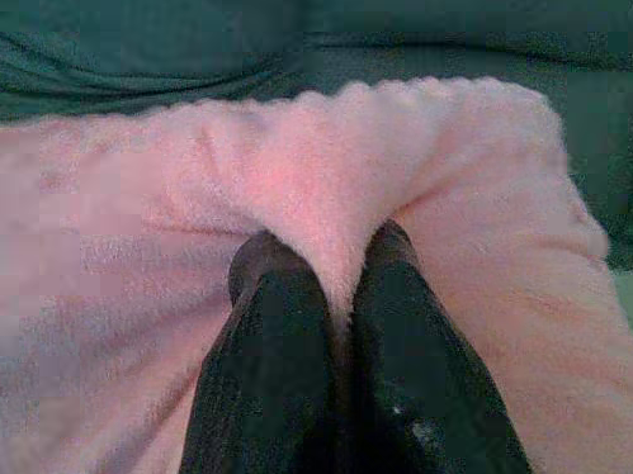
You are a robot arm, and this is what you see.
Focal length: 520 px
From the camera's viewpoint, the farther of the spot at pixel column 405, row 127 and the spot at pixel column 98, row 406 is the spot at pixel column 405, row 127.
Seen from the camera, the spot at pixel column 64, row 285 lies at a depth of 10 centimeters.
As far as I can tell, the spot at pixel column 624, row 426 is 9 centimeters from the camera.
Seen from the camera, the spot at pixel column 218, row 233 lies at a depth of 10 centimeters.
Seen from the camera, the spot at pixel column 51, row 207 lies at a depth of 13 centimeters.
Straight-line distance, the spot at pixel column 56, row 266 to the spot at pixel column 405, row 127: 8 centimeters.
